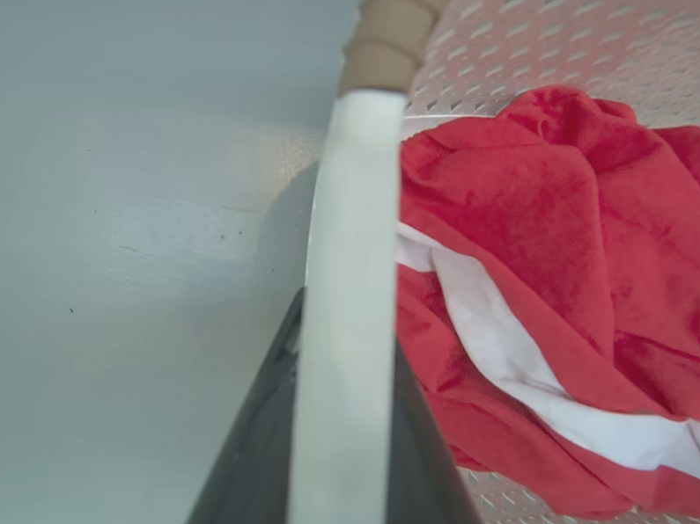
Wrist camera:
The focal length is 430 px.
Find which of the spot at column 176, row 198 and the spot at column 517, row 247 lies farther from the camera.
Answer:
The spot at column 176, row 198
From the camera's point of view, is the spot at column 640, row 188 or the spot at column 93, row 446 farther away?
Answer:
The spot at column 93, row 446
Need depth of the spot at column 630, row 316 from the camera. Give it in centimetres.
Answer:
15.0 cm
